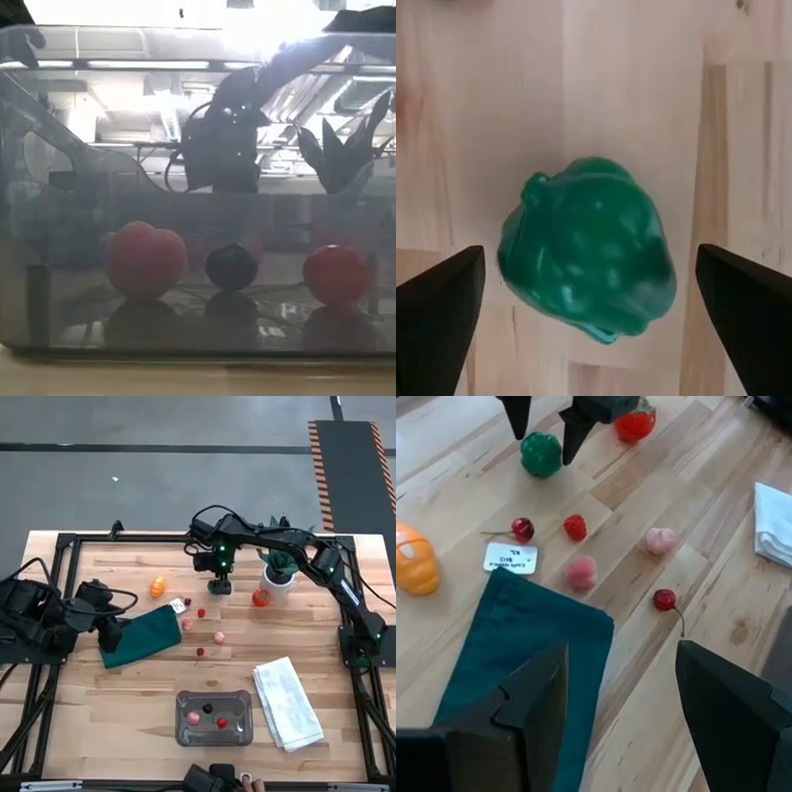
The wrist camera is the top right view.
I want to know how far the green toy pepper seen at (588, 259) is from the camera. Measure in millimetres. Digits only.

87

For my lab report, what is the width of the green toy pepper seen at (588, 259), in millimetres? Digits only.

45

